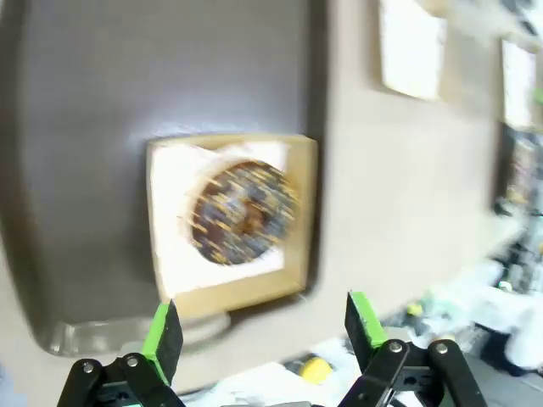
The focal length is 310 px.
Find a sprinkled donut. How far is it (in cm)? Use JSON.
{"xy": [243, 213], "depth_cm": 24.1}
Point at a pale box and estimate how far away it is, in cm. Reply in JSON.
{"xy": [411, 47], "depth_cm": 33.3}
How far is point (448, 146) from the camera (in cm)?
41.8
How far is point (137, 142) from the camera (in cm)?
22.4
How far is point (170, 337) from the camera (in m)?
0.113
